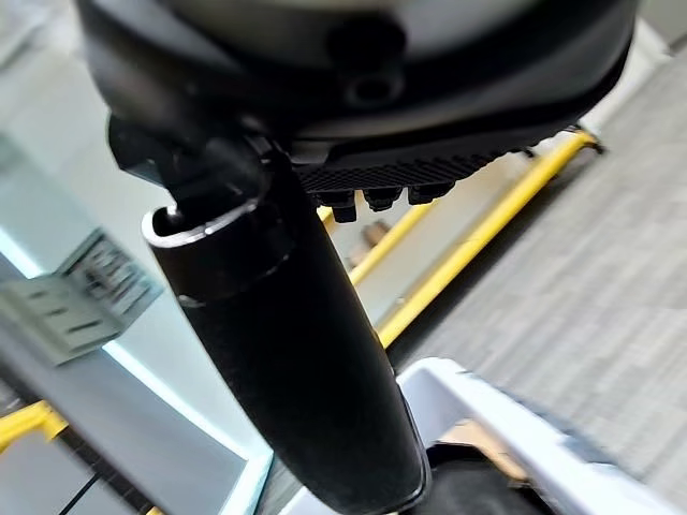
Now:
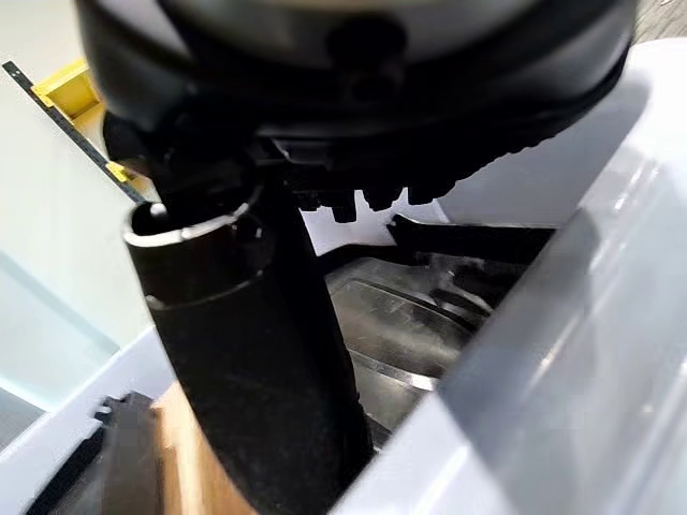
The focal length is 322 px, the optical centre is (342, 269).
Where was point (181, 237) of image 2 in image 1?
moved
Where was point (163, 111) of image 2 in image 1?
on the gripper
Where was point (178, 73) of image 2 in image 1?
on the gripper
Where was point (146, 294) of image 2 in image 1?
on the gripper
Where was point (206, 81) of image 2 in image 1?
on the gripper
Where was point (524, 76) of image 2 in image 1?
on the gripper
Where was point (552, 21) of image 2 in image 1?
on the gripper
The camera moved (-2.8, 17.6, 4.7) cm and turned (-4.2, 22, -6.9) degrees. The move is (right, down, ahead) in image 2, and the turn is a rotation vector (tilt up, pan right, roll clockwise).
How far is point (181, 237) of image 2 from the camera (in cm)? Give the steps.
Same point in image 1: it moved, so can't triangulate
Depth by eye ≈ 5.2 cm
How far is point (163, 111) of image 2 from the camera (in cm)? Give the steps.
Same point in image 1: it moves with the camera, so can't triangulate
Depth by eye ≈ 4.9 cm
